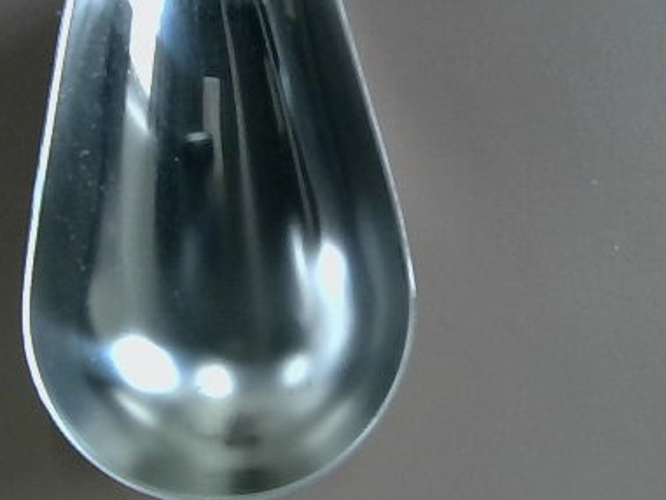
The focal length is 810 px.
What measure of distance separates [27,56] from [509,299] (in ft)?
0.532

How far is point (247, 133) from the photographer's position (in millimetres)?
218

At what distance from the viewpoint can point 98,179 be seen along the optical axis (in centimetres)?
21.8

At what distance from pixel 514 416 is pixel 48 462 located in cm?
14.6

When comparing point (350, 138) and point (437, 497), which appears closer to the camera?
point (350, 138)

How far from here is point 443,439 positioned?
0.828ft

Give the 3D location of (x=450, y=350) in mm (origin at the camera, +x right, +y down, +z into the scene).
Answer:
(36, 31, 249)

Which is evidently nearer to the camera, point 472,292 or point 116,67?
point 116,67

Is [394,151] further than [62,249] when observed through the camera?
Yes

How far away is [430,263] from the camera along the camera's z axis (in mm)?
246

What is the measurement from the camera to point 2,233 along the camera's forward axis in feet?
0.793

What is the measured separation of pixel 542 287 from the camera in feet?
0.814

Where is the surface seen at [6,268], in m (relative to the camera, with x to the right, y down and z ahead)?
(-0.100, 0.006, 0.243)

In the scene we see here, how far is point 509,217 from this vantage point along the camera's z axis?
0.246m

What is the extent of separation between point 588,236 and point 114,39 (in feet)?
0.488

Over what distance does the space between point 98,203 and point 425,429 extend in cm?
12.0

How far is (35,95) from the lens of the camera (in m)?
0.238

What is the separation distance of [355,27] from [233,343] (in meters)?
0.099

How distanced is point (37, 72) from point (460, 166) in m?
0.129

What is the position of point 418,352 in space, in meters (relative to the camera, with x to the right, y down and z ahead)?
(0.026, 0.031, 0.249)

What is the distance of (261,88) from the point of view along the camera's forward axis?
0.716 feet
